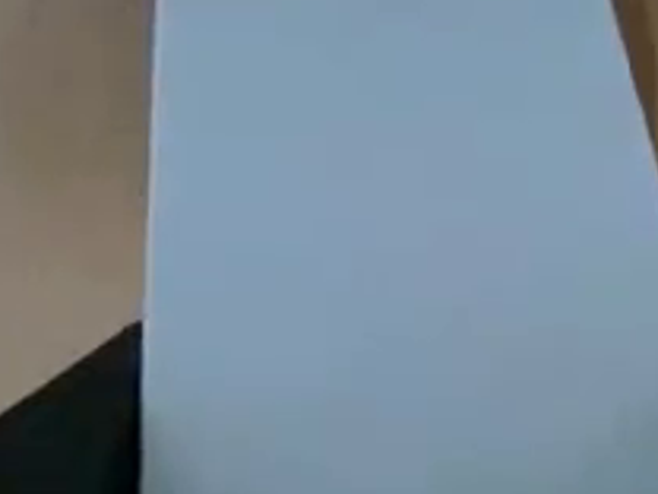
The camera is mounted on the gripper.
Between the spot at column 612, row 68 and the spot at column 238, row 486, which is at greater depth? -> The spot at column 612, row 68.
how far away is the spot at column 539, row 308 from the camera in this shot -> Approx. 9.2 centimeters.
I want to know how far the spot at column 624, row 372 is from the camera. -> Approx. 8.9 centimeters.
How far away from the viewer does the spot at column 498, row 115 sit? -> Approx. 10.2 centimeters.
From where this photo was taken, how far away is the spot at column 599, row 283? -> Approx. 9.4 centimeters.
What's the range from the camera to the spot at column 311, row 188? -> Approx. 9.7 centimeters.
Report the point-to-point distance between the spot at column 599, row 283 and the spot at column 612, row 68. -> Approx. 2.6 centimeters.
